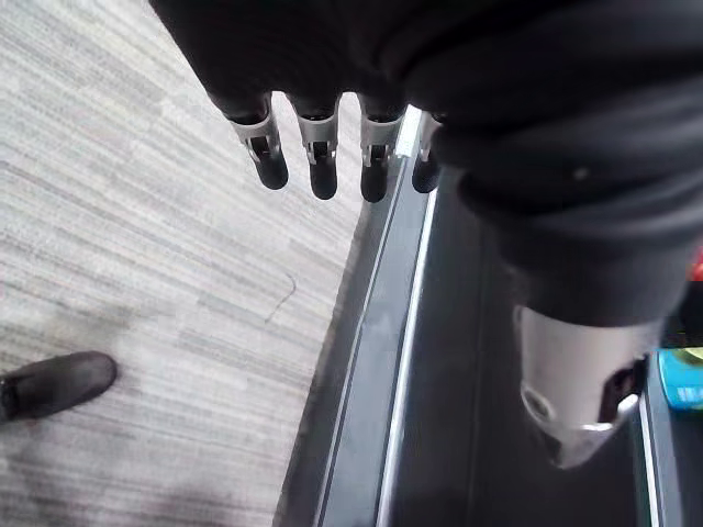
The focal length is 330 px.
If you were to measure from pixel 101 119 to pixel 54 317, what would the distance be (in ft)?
1.022

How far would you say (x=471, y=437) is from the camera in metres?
0.541

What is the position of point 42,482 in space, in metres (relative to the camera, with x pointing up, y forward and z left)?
(-0.254, 0.396, 0.387)

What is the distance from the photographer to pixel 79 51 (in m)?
0.524

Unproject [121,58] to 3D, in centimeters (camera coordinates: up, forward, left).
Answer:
(36.0, 55.7, 40.3)

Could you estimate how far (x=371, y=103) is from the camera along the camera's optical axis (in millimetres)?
114

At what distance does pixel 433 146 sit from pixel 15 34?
2.429 feet

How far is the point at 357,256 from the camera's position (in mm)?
728

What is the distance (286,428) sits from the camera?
55.3cm

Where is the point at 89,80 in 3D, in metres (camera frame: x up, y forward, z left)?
(0.304, 0.523, 0.429)

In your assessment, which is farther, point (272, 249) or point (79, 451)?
point (272, 249)

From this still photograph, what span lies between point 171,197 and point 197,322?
0.211 metres

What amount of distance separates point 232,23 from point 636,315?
100 mm

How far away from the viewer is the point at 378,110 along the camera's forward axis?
0.120m

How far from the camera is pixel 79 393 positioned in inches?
16.53

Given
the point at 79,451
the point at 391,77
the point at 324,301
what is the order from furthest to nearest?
the point at 324,301
the point at 79,451
the point at 391,77

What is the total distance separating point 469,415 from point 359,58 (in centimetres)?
58.1

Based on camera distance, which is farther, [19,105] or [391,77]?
[19,105]

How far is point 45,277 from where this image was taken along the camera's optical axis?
1.442ft

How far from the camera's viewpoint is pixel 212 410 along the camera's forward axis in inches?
20.00

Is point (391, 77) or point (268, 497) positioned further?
point (268, 497)

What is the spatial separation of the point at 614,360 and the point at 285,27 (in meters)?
0.099

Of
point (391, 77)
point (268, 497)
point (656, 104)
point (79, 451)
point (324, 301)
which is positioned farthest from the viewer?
point (324, 301)
